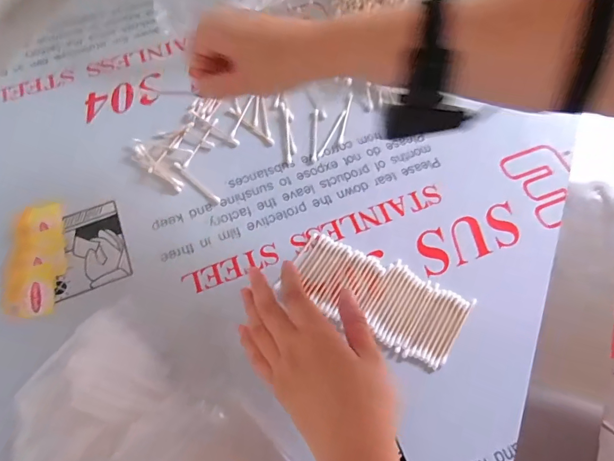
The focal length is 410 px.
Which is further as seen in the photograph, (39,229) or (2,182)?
(2,182)

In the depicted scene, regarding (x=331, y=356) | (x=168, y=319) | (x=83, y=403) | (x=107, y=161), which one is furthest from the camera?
(x=107, y=161)

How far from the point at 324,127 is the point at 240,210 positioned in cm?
14.0

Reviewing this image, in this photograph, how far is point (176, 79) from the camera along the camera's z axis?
0.503 meters

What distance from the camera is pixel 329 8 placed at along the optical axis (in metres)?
0.559

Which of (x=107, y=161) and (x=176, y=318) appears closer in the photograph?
(x=176, y=318)

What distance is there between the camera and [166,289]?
39.0 centimetres

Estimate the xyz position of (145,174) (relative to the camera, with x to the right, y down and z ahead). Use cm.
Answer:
(-17.4, -6.0, 44.4)

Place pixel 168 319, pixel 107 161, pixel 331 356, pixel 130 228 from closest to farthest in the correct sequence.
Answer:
pixel 331 356
pixel 168 319
pixel 130 228
pixel 107 161

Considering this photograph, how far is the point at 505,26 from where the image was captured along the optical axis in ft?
0.924

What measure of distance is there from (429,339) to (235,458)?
19.4cm

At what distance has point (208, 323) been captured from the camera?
0.374m

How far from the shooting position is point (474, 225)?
422 mm

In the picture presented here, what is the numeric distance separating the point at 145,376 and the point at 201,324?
0.207 feet

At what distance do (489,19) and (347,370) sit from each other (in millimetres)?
259

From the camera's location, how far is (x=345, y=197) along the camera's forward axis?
434 mm

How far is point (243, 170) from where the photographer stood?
0.449 meters

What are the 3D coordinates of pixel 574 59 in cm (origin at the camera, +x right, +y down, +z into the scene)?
(18.0, -11.4, 28.0)

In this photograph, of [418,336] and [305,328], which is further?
[418,336]

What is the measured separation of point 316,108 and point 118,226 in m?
0.255

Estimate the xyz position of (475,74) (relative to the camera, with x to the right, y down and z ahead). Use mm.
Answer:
(123, -113, 302)

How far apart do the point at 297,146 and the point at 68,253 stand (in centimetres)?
26.2

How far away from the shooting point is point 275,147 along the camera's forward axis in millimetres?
459
